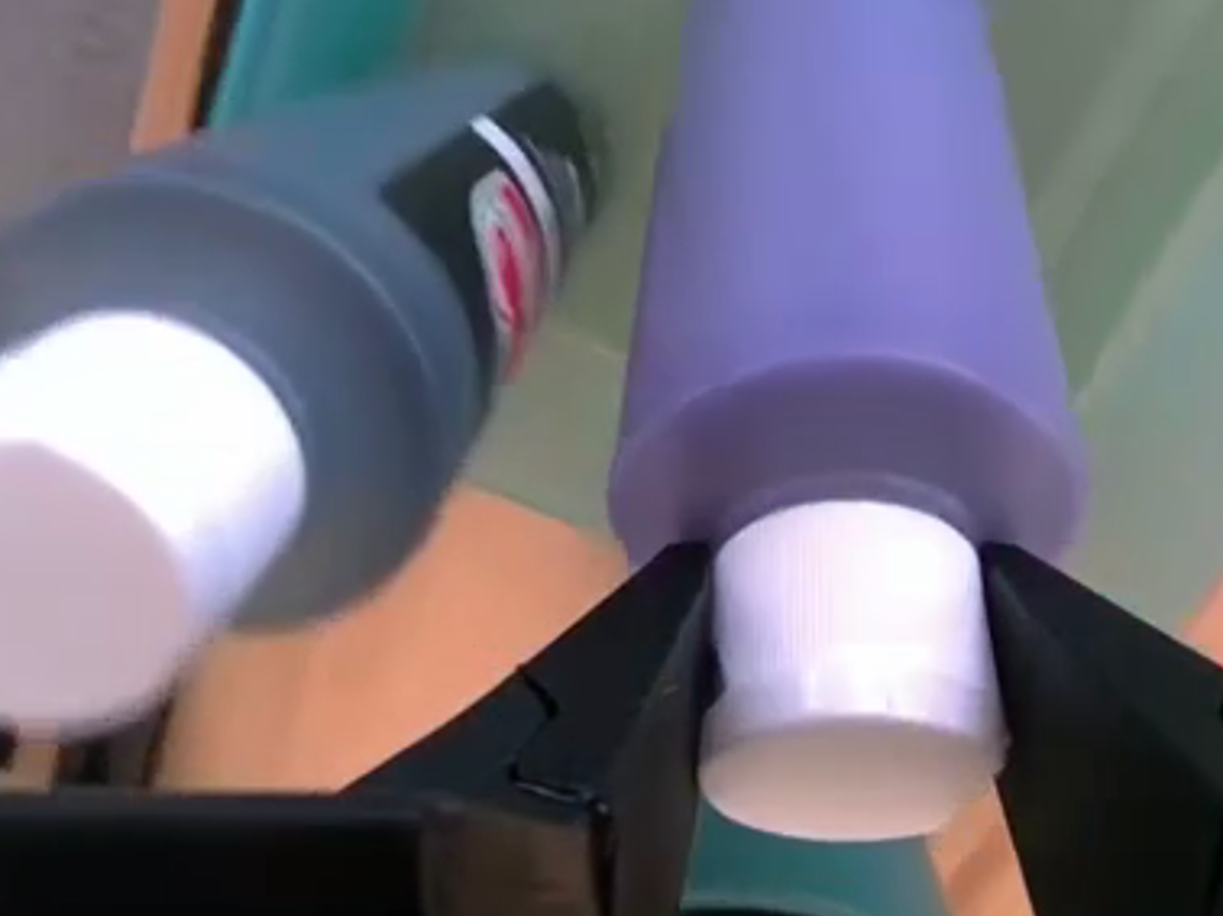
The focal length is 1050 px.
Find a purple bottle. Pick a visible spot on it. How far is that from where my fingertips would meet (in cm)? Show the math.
Where the fingertips would meet: pixel (838, 591), depth ≈ 11.0 cm
Purple bottle: pixel (849, 428), depth ≈ 9.8 cm
Ahead = object depth − fingertip depth = 9.8 − 11.0 = -1.2 cm
Right of the fingertips ≈ 0.0 cm
Down from the fingertips ≈ -1.7 cm
Total distance = √(ahead² + right² + down²) = √((-1.2)² + 0.0² + (-1.7)²) = 2.1 cm
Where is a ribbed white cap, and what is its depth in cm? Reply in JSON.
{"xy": [59, 509], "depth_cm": 7.4}
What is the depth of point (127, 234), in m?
0.09
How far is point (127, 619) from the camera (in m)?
0.08
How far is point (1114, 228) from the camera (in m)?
0.23
